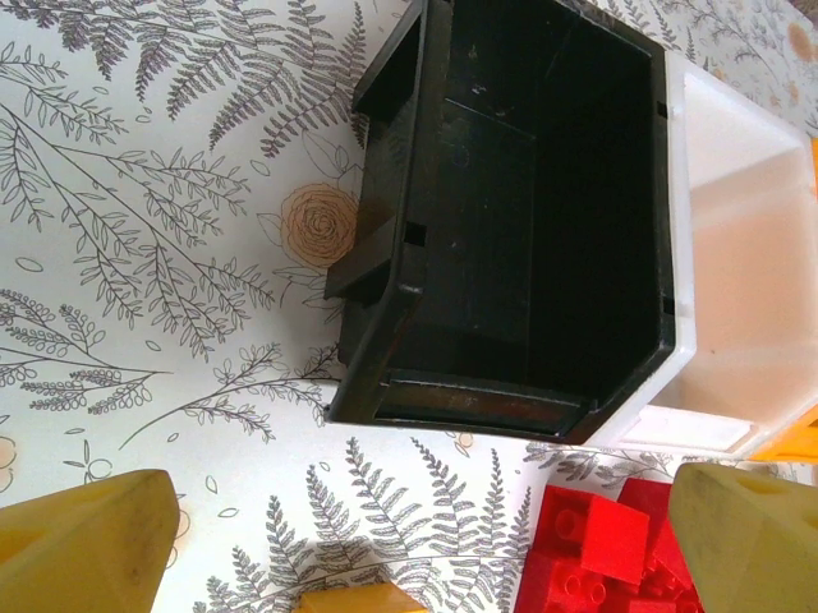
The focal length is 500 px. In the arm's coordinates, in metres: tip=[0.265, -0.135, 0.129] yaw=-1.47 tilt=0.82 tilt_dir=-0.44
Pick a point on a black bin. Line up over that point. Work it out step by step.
Black bin: pixel (504, 280)
Spot straight below the gripper: (278, 456)
Error right in the image ~ 0.110 m
Error up in the image ~ 0.082 m
Image right, in the arm's axes = (cos(yaw), sin(yaw)) = (cos(-1.47), sin(-1.47)) = (0.101, -0.995)
Image up, in the arm's axes = (-sin(yaw), cos(yaw)) = (0.995, 0.101)
Move = error right * image right + error up * image up = 0.110 * (0.101, -0.995) + 0.082 * (0.995, 0.101) = (0.093, -0.101) m
Goal = tip + move = (0.265, -0.135) + (0.093, -0.101) = (0.358, -0.236) m
Distance to move = sqrt(0.093**2 + (-0.101)**2) = 0.137 m
Lined up before the move (within 0.02 m)? 0.137 >= 0.02, so no
